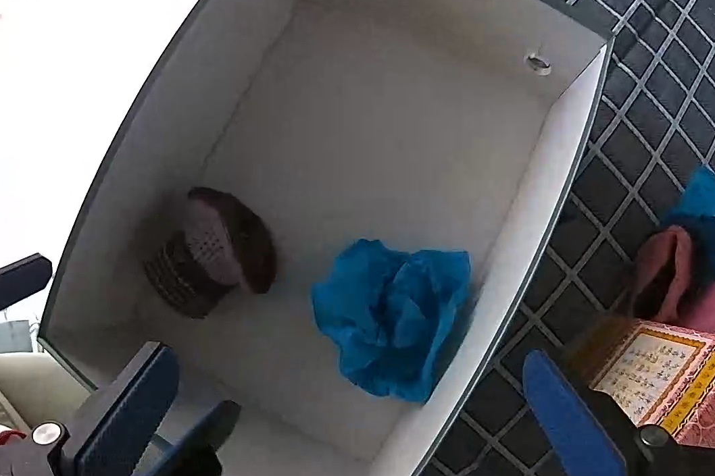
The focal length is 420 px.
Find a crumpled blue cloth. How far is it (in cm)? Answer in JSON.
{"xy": [392, 312], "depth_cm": 22.0}
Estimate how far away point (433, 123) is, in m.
0.260
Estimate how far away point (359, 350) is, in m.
0.218
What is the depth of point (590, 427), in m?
0.069
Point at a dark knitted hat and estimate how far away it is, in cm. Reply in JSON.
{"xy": [216, 251], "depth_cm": 22.1}
